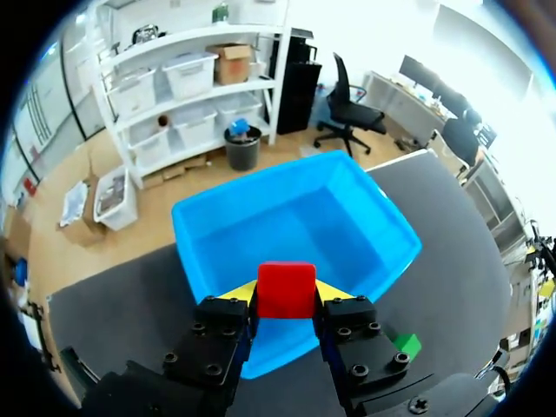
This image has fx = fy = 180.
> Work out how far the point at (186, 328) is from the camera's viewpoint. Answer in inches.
Estimated at 6.0 inches.
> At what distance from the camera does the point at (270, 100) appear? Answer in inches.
Approximately 46.8 inches.
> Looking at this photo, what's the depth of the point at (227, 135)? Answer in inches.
I'd estimate 42.4 inches.
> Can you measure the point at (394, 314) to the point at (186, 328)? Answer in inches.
approx 10.4 inches
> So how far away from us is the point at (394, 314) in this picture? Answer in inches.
The point at (394, 314) sits about 7.5 inches away.
